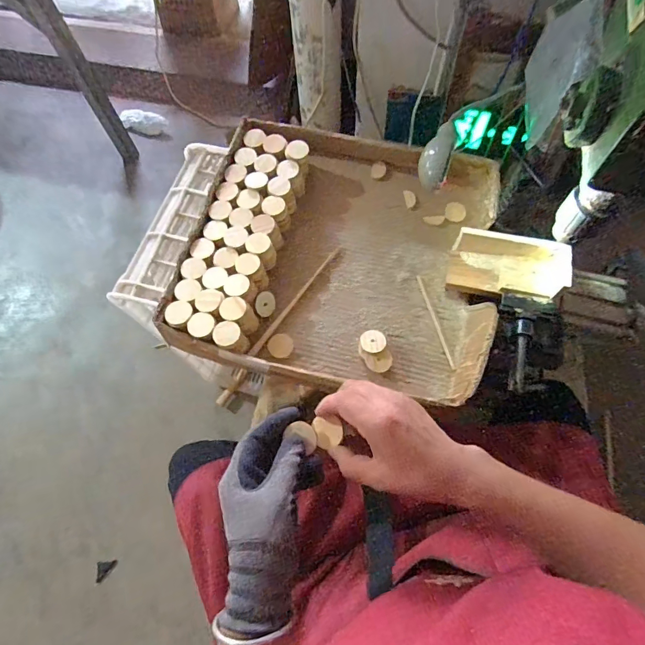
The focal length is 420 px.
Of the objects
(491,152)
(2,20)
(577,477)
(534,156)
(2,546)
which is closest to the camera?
(577,477)

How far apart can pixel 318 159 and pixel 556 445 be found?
0.566 metres

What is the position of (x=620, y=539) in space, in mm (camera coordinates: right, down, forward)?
(242, 177, 341)

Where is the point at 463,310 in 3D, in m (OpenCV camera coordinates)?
(0.206, -0.018, 0.612)

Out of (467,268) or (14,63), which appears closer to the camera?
(467,268)

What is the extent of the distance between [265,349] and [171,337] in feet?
0.413

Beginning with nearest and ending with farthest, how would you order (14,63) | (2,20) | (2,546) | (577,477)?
(577,477) → (2,546) → (14,63) → (2,20)

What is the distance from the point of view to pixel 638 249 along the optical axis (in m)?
1.128

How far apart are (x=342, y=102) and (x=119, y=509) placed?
1212 mm

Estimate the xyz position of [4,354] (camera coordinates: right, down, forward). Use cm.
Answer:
(-95.6, 9.7, 126.1)

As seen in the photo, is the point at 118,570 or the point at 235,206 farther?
the point at 118,570

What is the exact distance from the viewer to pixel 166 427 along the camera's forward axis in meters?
1.132

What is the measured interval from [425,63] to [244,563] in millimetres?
910

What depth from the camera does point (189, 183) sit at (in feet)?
2.418

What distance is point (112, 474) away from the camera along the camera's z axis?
1096mm

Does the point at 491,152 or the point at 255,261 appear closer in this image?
the point at 255,261

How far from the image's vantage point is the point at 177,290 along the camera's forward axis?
1.881ft

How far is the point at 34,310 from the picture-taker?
4.355 ft

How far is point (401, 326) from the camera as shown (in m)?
0.599

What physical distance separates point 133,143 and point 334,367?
1.378 m

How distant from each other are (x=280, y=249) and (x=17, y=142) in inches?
62.46

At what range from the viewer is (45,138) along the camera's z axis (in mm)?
1613

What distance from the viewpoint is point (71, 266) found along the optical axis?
1450 mm
